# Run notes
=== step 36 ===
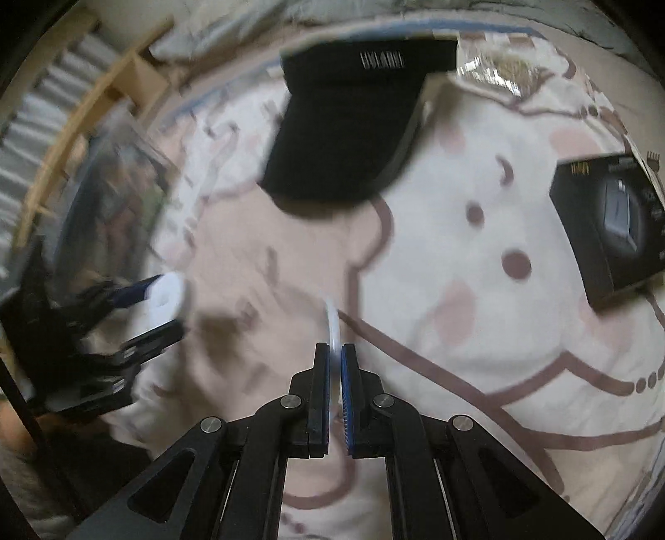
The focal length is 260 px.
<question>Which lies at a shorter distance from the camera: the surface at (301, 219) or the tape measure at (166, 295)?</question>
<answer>the tape measure at (166, 295)</answer>
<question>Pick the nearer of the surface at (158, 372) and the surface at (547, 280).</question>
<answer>the surface at (547, 280)</answer>
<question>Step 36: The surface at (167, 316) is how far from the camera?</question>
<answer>0.172 m</answer>
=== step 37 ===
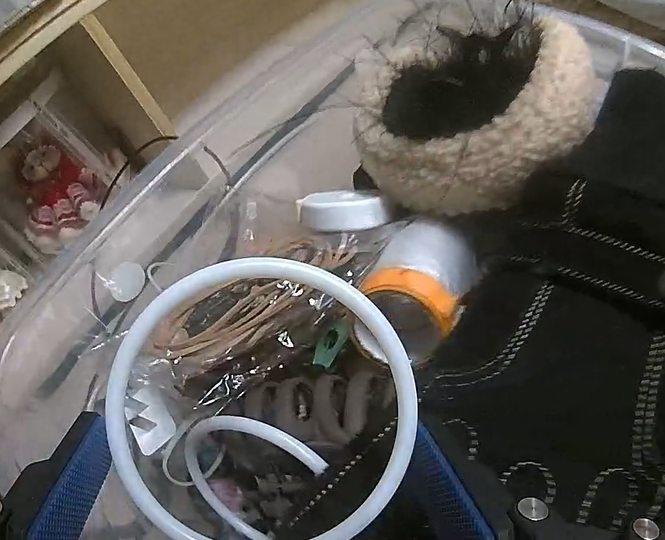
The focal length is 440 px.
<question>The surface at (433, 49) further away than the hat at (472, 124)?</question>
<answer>yep</answer>
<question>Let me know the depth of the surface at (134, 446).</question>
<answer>0.191 m</answer>
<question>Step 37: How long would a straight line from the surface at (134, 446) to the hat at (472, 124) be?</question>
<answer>0.224 m</answer>
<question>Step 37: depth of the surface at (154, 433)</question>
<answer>0.192 m</answer>
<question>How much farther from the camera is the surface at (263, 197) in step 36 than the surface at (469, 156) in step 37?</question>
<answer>0.079 m</answer>
